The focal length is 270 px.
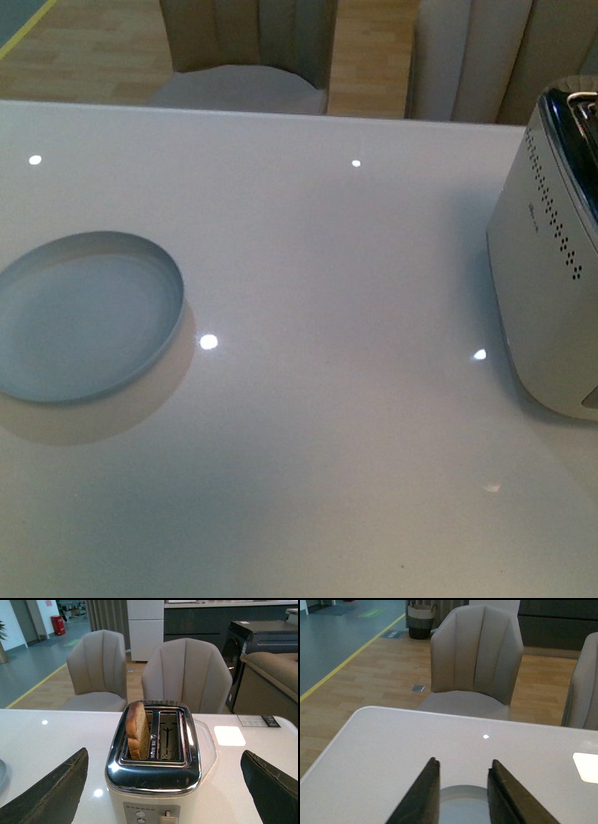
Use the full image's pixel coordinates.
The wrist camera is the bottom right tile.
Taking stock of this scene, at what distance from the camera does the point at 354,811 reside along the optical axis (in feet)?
1.640

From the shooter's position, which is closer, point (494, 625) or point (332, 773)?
point (332, 773)

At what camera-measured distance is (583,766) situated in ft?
2.125

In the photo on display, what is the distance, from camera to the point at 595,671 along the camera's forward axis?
45.54 inches

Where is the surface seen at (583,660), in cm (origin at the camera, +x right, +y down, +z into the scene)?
(54.9, -20.9, 112.4)

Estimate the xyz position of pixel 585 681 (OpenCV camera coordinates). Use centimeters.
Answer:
(55.4, -12.6, 112.6)

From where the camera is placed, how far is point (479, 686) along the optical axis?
1.475 meters

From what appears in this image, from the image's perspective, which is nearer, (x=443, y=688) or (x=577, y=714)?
(x=577, y=714)

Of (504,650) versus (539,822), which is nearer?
(539,822)

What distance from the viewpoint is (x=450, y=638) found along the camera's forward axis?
1.335 metres

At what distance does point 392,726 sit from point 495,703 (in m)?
0.857

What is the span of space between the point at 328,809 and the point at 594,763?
0.594 m

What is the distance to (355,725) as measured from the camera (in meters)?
0.740

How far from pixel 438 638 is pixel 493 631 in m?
0.264

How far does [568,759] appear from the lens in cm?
66.7

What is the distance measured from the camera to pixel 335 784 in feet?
1.815

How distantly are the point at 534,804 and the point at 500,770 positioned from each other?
0.69 inches
